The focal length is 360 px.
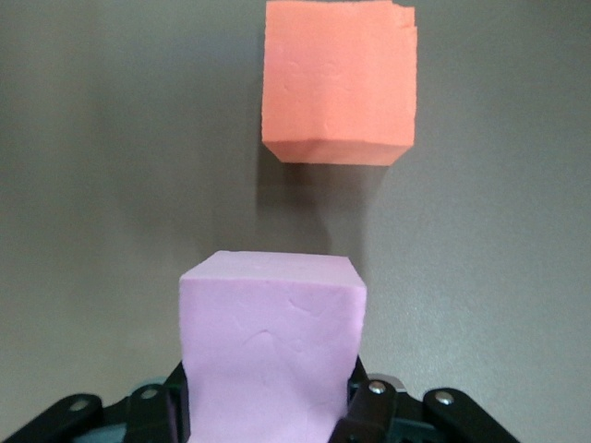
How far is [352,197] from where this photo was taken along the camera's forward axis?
0.20 metres

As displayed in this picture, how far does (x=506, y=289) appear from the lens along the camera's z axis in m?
0.19

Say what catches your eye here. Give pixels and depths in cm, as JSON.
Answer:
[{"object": "pink foam cube", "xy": [270, 355], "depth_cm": 11.3}]

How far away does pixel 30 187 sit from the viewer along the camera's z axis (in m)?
0.23

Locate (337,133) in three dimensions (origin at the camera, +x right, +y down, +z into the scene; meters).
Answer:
(0.016, -0.036, 0.144)

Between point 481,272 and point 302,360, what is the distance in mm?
129

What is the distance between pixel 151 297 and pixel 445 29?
9.02 inches

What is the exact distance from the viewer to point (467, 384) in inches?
7.74

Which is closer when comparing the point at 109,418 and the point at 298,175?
the point at 109,418

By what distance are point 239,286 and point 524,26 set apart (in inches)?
8.04

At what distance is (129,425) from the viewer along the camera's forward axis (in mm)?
95

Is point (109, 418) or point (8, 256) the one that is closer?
point (109, 418)

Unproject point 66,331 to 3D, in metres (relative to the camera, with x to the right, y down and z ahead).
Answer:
(-0.147, 0.069, 0.224)

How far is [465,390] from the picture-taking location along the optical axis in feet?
0.65

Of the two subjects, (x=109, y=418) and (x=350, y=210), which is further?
(x=350, y=210)

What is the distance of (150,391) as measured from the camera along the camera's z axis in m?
0.11

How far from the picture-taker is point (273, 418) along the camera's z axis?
0.376 ft
